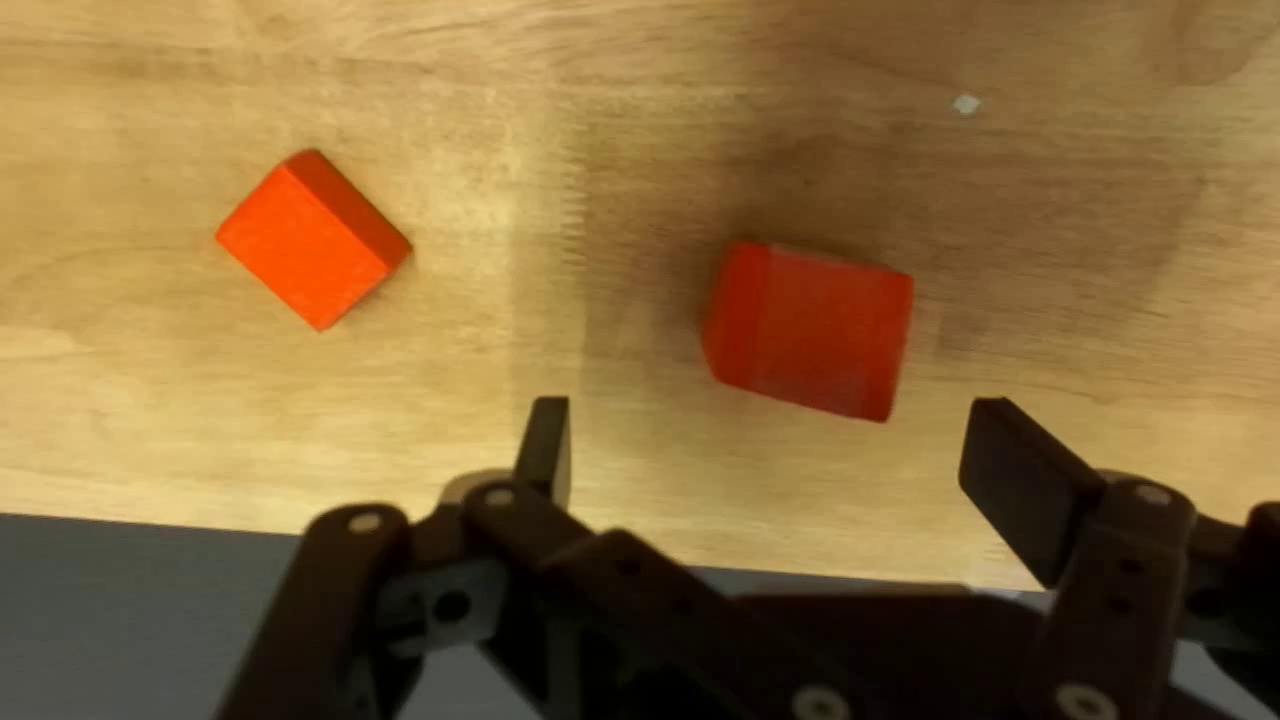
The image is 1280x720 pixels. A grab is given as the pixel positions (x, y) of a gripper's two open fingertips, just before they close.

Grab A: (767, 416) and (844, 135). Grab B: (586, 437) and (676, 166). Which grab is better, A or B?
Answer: A

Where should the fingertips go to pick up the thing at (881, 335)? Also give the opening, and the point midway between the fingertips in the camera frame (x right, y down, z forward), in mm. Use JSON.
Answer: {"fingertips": [[642, 287], [950, 322]], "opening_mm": 76, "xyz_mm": [37, -14, 179]}

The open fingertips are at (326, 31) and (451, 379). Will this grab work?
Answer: No

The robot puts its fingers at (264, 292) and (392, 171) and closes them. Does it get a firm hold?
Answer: Yes

